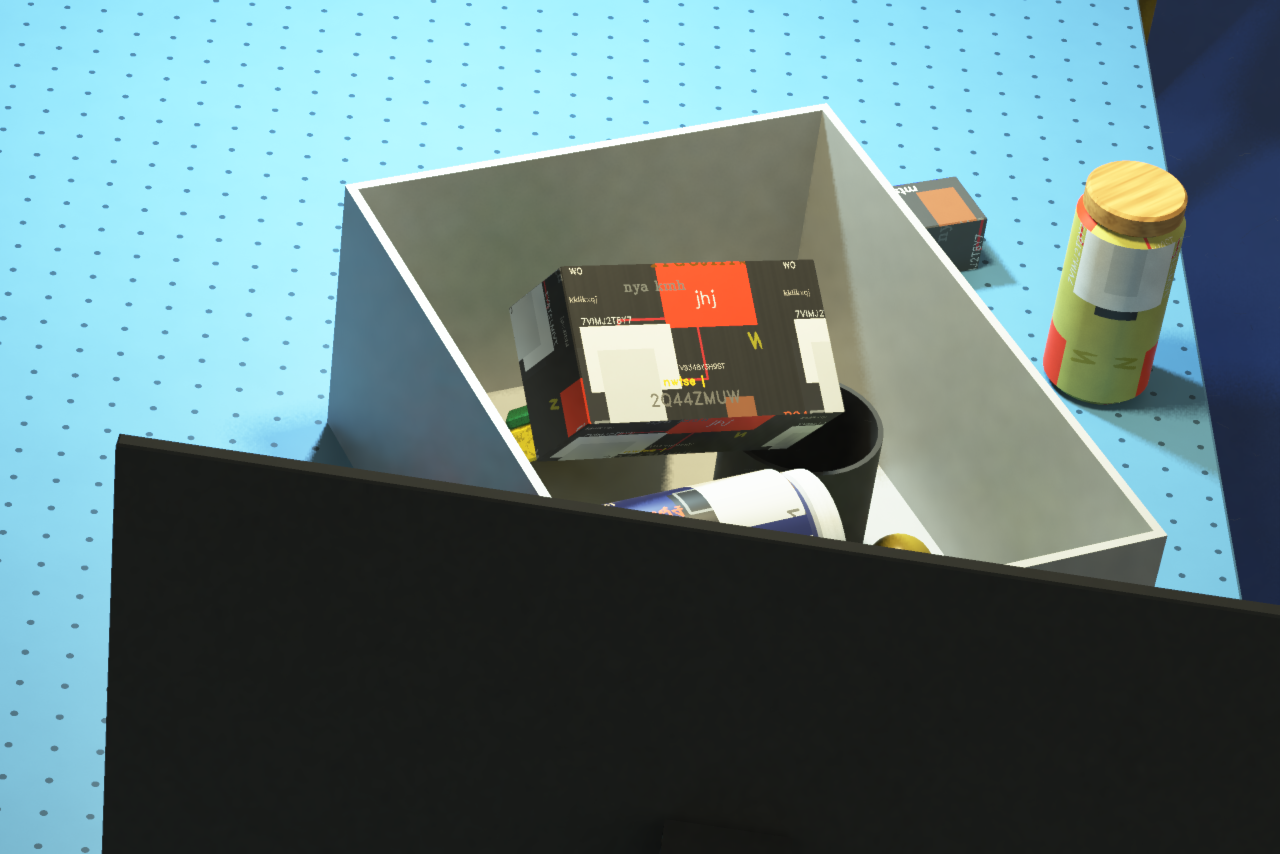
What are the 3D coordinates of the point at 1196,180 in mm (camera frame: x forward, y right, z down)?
(3705, 518, -229)

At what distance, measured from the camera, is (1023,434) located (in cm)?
216.2

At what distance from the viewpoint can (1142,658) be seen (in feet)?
5.29

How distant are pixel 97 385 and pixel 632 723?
2.427ft

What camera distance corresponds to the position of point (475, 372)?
2331 millimetres

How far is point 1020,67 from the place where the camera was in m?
2.68

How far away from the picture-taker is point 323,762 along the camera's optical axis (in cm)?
169.4

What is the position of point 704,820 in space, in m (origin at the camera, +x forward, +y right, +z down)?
(1.693, 0.027, 0.167)

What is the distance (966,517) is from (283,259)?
468 mm

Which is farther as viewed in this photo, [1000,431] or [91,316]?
[91,316]

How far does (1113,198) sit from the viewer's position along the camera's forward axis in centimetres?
232.7

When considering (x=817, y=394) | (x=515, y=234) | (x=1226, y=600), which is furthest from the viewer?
(x=515, y=234)

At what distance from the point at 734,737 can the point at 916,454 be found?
64.5 centimetres

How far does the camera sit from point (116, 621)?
1655 millimetres

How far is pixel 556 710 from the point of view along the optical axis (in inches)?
65.43

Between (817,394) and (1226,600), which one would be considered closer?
(1226,600)

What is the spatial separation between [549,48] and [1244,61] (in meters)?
1.40
